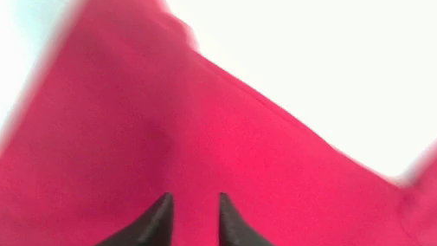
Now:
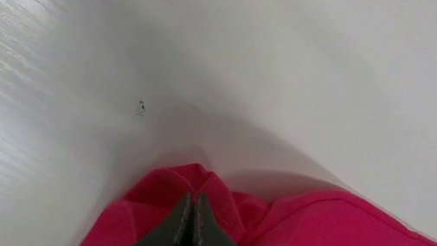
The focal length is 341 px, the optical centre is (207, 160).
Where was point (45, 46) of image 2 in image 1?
out of view
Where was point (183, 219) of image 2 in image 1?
on the gripper
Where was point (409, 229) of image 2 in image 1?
[335, 149]
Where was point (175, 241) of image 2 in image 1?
on the gripper
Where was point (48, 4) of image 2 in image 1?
out of view
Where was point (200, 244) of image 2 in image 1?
on the gripper
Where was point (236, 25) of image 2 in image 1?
out of view
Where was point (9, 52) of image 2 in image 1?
out of view
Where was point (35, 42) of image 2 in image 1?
out of view
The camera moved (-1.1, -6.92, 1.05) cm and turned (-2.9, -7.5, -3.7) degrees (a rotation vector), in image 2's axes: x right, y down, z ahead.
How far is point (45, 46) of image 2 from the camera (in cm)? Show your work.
Same point in image 1: out of view, so can't triangulate
Estimated depth ≈ 13.9 cm
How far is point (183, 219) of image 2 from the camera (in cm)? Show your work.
Same point in image 1: it moves with the camera, so can't triangulate
Estimated depth ≈ 11.2 cm
